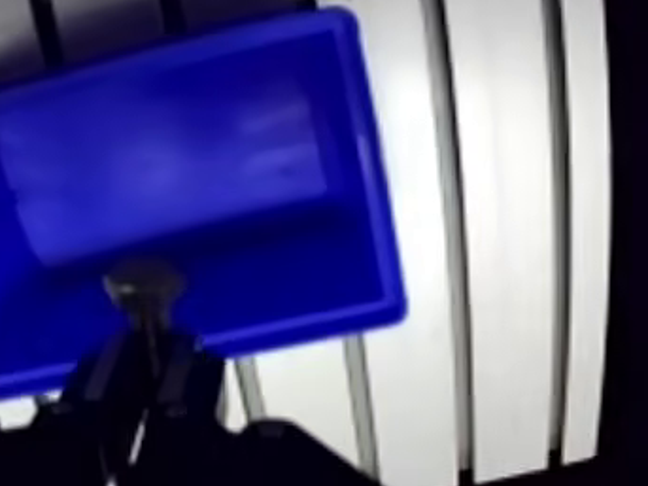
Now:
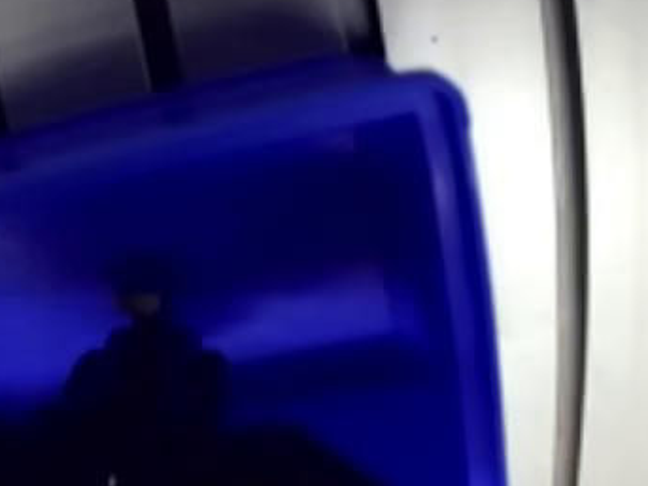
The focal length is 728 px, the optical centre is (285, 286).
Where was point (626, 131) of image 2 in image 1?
[480, 56]
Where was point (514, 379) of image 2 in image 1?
[413, 231]
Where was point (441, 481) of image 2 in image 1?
[361, 277]
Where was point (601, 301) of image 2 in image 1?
[471, 174]
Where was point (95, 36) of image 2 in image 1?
out of view
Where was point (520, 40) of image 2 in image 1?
out of view
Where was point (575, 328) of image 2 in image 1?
[456, 196]
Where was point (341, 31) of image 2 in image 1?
out of view
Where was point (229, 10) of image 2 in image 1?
out of view
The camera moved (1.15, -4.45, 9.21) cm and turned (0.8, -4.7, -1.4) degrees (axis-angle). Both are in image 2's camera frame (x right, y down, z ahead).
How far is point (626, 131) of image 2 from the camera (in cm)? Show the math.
Match in image 1: (480, 56)
Lens distortion: too large to triangulate
Depth ≈ 17.4 cm
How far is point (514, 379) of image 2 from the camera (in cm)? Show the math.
Match in image 1: (413, 231)
Lens distortion: too large to triangulate
Depth ≈ 20.5 cm
